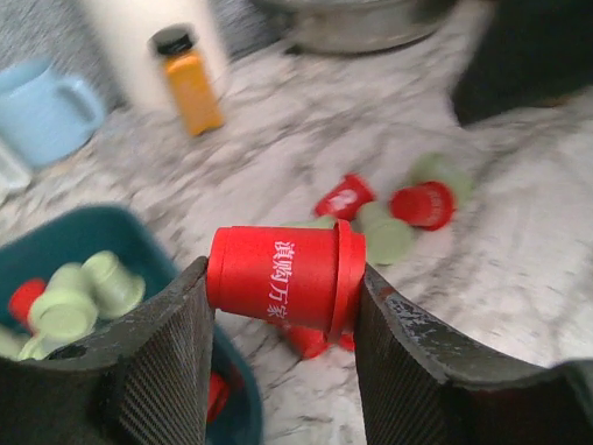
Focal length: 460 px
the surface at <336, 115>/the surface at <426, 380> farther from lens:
The surface at <336, 115>.
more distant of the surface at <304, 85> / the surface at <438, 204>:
The surface at <304, 85>.
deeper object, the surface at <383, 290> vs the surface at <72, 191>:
The surface at <72, 191>.
